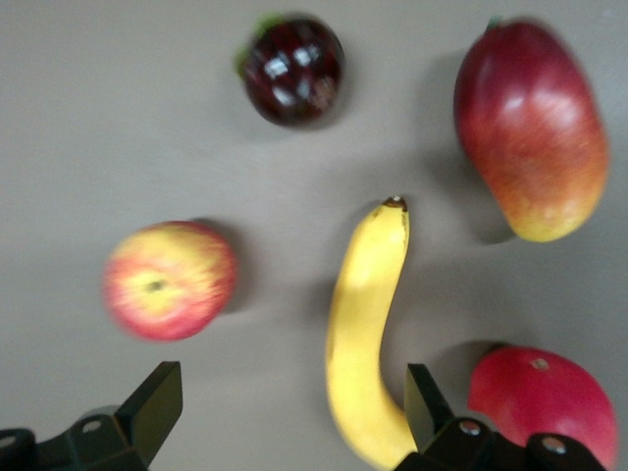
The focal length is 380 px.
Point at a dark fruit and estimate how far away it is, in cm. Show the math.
Pixel: (293, 56)
Edges: (248, 95), (341, 48)
Apparent size = √((341 - 248)² + (95 - 48)²) = 104 px
Physical size ≈ 5.9 cm
Depth = focal length · physical size / apparent size = 380 · 5.9 / 104 = 21.6 cm
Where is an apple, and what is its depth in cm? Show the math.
Pixel: (170, 280)
Edges: (104, 281), (235, 281)
Apparent size = 235 - 104 = 131 px
Physical size ≈ 7.5 cm
Depth = focal length · physical size / apparent size = 380 · 7.5 / 131 = 21.8 cm
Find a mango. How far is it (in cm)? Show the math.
Pixel: (530, 129)
Edges: (479, 39), (588, 217)
Apparent size = √((588 - 479)² + (217 - 39)²) = 209 px
Physical size ≈ 11.3 cm
Depth = focal length · physical size / apparent size = 380 · 11.3 / 209 = 20.5 cm
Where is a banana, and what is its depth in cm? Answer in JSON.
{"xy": [368, 335], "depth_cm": 23.3}
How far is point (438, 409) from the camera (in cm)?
11.7
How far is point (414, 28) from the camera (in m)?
0.238
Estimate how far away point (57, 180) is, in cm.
28.0
